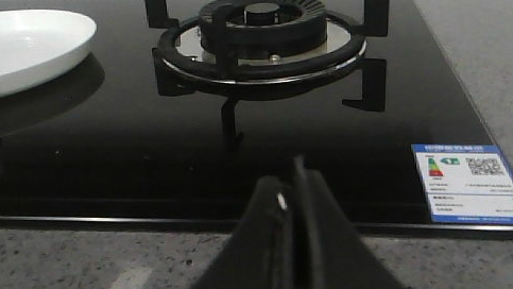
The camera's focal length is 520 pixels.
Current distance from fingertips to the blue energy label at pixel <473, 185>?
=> 167 millimetres
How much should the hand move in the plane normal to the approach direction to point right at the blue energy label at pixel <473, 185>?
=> 89 millimetres to the right and 70 millimetres down
